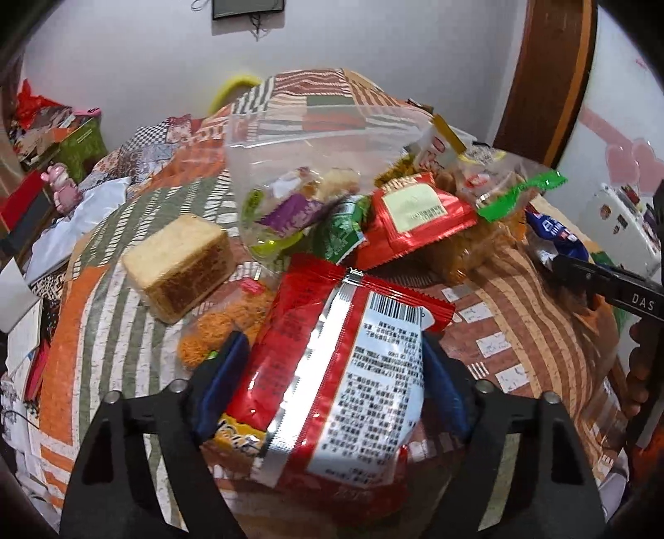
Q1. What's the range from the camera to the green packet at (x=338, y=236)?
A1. 0.145m

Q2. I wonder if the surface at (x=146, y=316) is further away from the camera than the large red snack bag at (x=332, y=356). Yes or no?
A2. Yes

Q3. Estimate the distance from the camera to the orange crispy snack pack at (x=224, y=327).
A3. 0.132m

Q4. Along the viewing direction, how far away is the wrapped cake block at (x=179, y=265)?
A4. 0.139m

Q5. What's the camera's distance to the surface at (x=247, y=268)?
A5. 0.183m

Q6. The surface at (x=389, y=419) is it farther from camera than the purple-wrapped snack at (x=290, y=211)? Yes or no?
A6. No

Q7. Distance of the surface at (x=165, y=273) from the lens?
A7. 0.132m

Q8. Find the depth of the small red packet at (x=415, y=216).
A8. 0.149m

